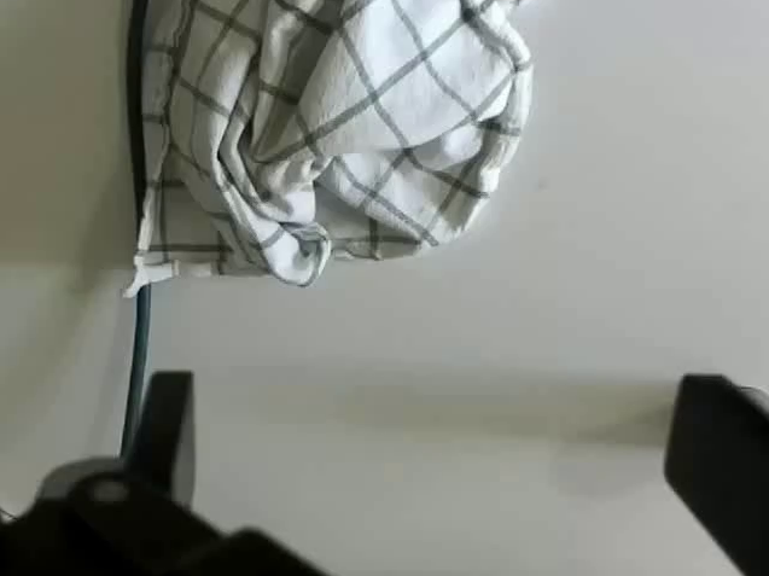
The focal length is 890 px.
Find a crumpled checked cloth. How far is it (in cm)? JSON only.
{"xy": [356, 87], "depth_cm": 41.3}
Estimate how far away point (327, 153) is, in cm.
42.2
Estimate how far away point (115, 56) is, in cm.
50.9
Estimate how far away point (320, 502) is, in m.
0.57
